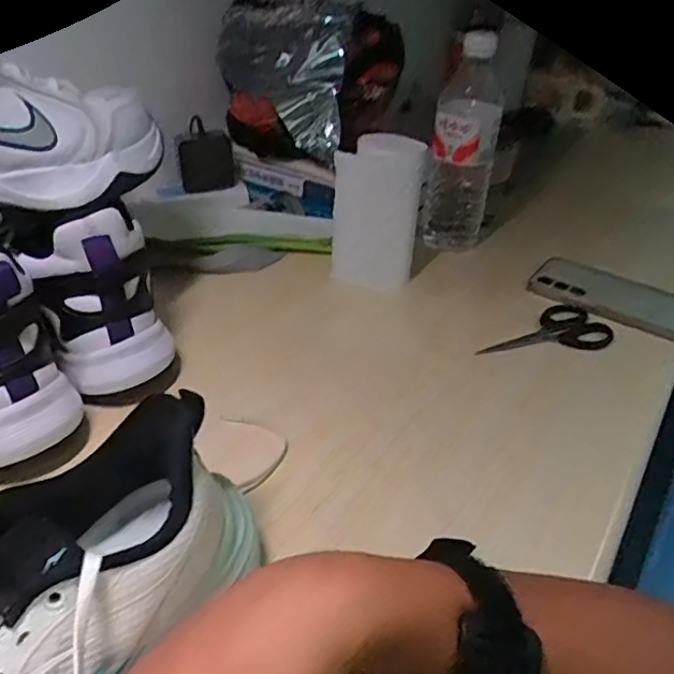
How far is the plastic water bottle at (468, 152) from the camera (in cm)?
67.2
